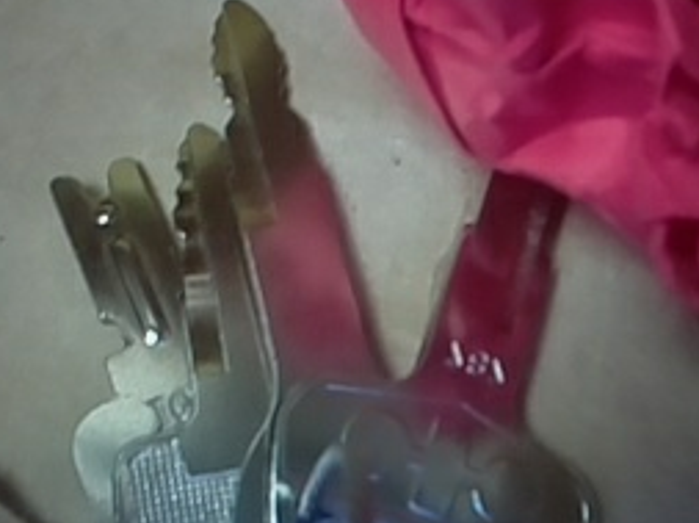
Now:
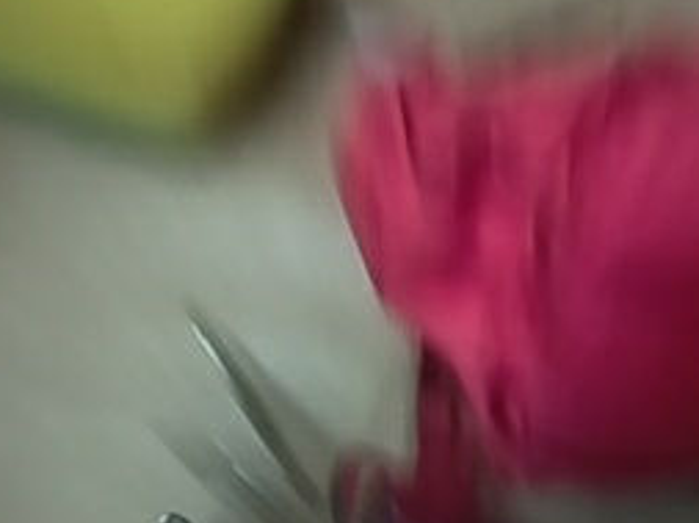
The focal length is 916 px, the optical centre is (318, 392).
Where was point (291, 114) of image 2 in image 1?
out of view
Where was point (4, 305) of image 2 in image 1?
out of view
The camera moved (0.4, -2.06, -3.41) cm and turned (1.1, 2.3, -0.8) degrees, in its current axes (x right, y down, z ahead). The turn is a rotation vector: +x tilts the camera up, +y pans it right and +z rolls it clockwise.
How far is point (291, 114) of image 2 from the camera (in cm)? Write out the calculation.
Match in image 1: out of view, so can't triangulate
Estimated depth ≈ 13.4 cm
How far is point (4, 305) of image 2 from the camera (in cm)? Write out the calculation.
Match in image 1: out of view, so can't triangulate
Estimated depth ≈ 13.5 cm
